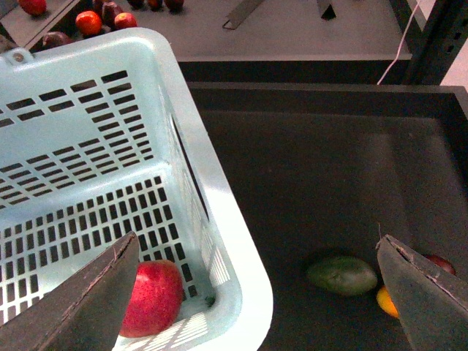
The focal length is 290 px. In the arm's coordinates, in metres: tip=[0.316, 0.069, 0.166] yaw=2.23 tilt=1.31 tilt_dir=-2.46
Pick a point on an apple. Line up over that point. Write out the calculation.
Apple: pixel (154, 296)
Spot straight below the gripper: (262, 326)
Offset right in the picture ≈ -0.101 m
Offset up in the picture ≈ 0.061 m
Picture right, in the arm's axes = (cos(yaw), sin(yaw)) = (cos(2.23), sin(2.23)) = (-0.612, 0.790)
Picture up, in the arm's axes = (-sin(yaw), cos(yaw)) = (-0.790, -0.612)
Move = offset right × picture right + offset up × picture up = -0.101 × (-0.612, 0.790) + 0.061 × (-0.790, -0.612) = (0.014, -0.117) m
Goal = tip + move = (0.316, 0.069) + (0.014, -0.117) = (0.330, -0.048) m
Distance to move = √(0.014² + (-0.117)²) = 0.118 m
Lined up already (within 0.02 m)? 0.118 ≥ 0.02, so no
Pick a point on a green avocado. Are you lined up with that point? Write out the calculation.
Green avocado: pixel (343, 274)
Spot straight below the gripper: (262, 326)
Offset right in the picture ≈ 0.122 m
Offset up in the picture ≈ 0.147 m
Picture right, in the arm's axes = (cos(yaw), sin(yaw)) = (cos(2.23), sin(2.23)) = (-0.612, 0.790)
Picture up, in the arm's axes = (-sin(yaw), cos(yaw)) = (-0.790, -0.612)
Move = offset right × picture right + offset up × picture up = 0.122 × (-0.612, 0.790) + 0.147 × (-0.790, -0.612) = (-0.191, 0.006) m
Goal = tip + move = (0.316, 0.069) + (-0.191, 0.006) = (0.125, 0.075) m
Distance to move = √((-0.191)² + 0.006²) = 0.191 m
Lined up (within 0.02 m)? 0.191 ≥ 0.02, so no
